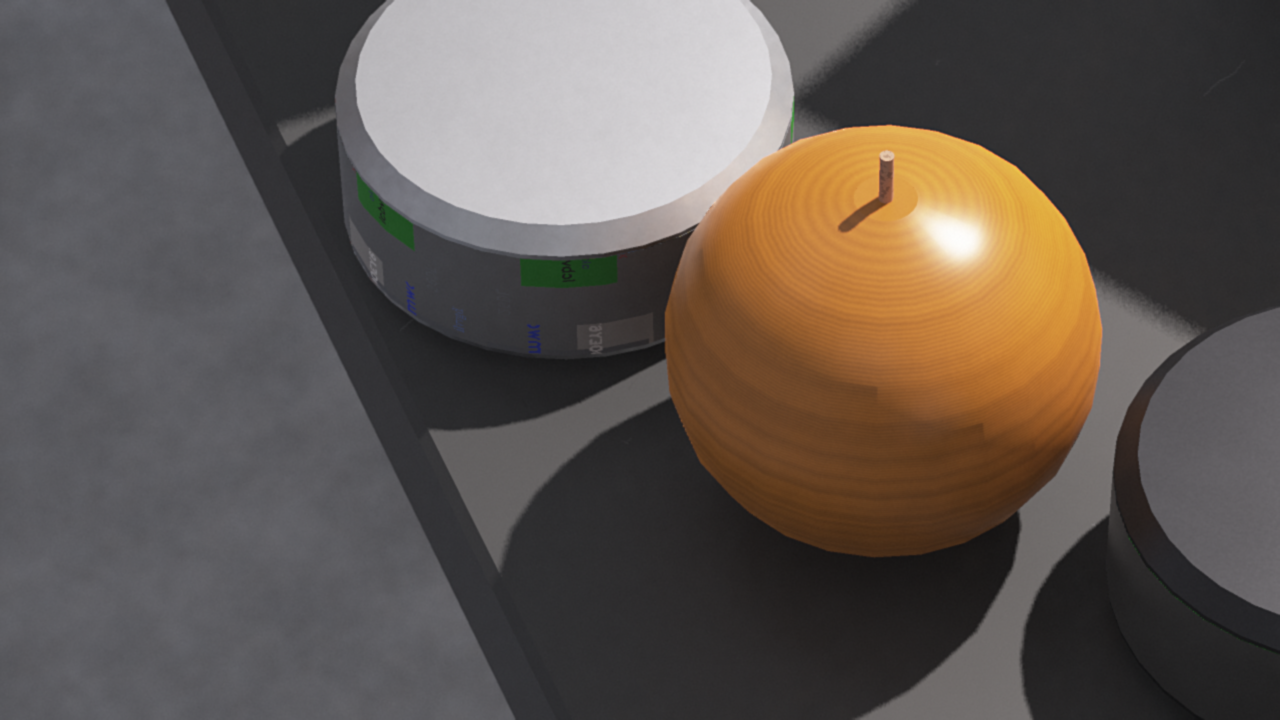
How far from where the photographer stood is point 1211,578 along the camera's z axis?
89.0 cm

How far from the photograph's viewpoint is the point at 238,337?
7.369 ft

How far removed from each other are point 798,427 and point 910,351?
0.077 feet

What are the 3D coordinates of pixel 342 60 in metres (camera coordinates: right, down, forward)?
(-0.058, -0.058, 1.031)

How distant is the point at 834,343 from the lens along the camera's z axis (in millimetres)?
892

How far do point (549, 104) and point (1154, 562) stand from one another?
0.152 m

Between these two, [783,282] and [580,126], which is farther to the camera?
[580,126]

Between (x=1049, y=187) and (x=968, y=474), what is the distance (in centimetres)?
11.7

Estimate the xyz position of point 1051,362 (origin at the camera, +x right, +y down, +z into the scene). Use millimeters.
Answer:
(70, 0, 903)

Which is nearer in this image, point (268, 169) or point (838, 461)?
point (838, 461)

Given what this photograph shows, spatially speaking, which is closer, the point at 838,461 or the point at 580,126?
the point at 838,461

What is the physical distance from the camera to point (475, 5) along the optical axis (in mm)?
990

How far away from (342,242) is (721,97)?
0.262ft

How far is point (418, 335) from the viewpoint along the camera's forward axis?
0.980 m

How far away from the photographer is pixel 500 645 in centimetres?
94.7

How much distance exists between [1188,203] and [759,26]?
0.292 feet

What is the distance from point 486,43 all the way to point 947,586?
0.137 m

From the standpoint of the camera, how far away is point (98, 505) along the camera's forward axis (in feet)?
7.158

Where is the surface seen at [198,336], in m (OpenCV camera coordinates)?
(-0.188, -0.010, 2.247)

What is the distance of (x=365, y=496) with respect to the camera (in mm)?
2183

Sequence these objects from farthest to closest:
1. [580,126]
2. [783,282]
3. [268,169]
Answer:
1. [268,169]
2. [580,126]
3. [783,282]

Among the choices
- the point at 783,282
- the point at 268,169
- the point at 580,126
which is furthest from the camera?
the point at 268,169

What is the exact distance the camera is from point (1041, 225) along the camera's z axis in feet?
2.988
